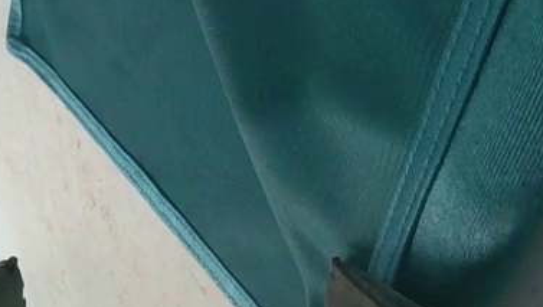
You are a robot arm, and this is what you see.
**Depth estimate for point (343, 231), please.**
Around 145 millimeters

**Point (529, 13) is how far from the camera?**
Around 100 millimeters

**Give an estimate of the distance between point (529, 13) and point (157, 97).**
Around 126 millimeters

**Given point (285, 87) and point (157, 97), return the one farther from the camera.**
Point (157, 97)

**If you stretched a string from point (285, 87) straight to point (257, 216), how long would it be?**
Around 44 millimeters

